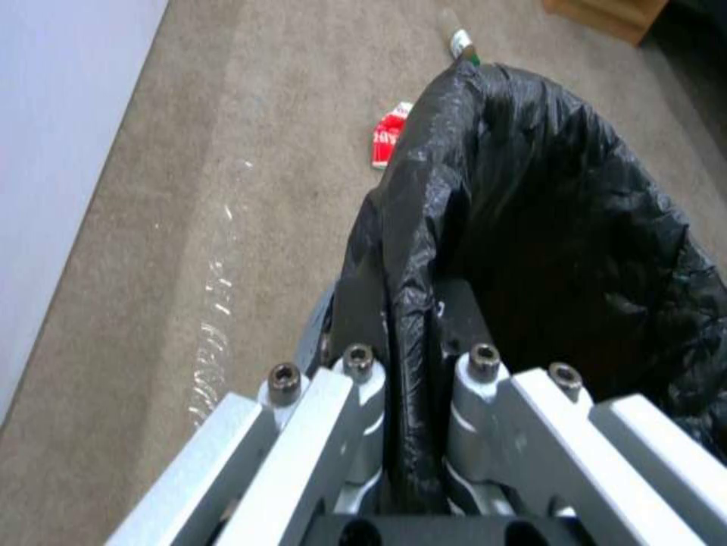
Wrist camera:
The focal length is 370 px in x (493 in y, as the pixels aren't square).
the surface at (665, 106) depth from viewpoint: 48.5 inches
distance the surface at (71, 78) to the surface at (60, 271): 7.4 inches
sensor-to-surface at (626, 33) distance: 53.0 inches
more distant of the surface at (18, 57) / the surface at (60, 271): the surface at (60, 271)
